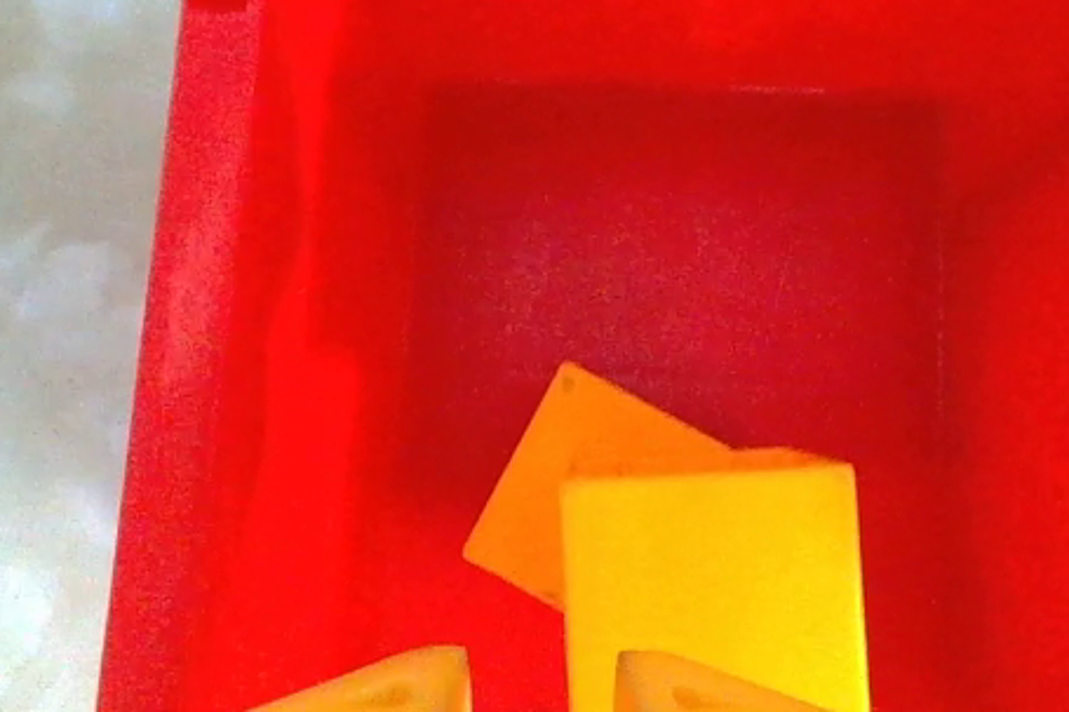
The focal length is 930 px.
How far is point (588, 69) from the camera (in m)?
0.17
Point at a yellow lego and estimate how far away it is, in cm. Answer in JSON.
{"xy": [724, 572], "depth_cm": 11.4}
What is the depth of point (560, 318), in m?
0.17
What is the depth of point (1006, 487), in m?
0.14
